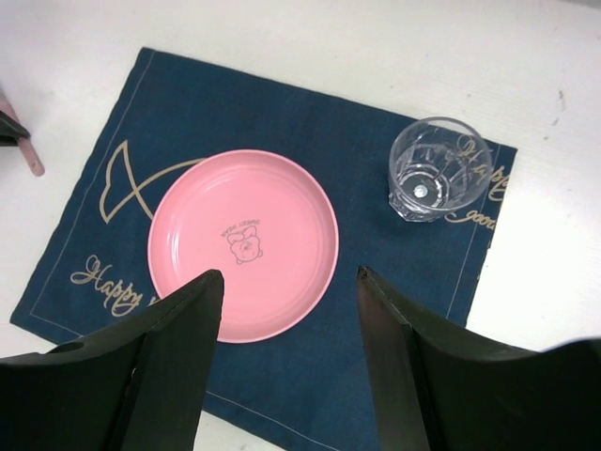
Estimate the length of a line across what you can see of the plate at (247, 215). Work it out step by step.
Physical span ≈ 19.7 cm
Opposite edges: (171, 187), (320, 298)
Span in pixels = √((320 − 171)² + (298 − 187)²) = 186 px
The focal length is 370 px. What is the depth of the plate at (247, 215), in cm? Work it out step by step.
Distance from the camera = focal length × physical span / span in pixels = 370 × 19.7 / 186 = 39.2 cm
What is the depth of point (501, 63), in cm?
41.4
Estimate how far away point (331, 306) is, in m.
0.380
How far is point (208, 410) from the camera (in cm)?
37.3
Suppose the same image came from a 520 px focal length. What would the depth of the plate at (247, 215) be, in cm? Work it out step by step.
Distance from the camera = focal length × physical span / span in pixels = 520 × 19.7 / 186 = 55.1 cm
